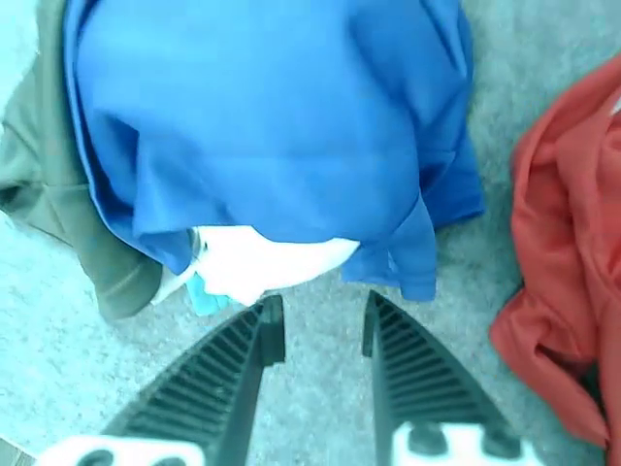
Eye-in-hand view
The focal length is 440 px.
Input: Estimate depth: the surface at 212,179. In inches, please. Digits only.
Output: 6.6
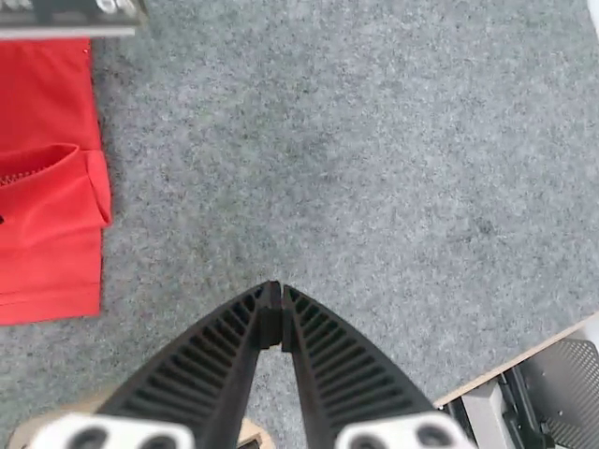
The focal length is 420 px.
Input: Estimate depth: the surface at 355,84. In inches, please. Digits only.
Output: 11.9
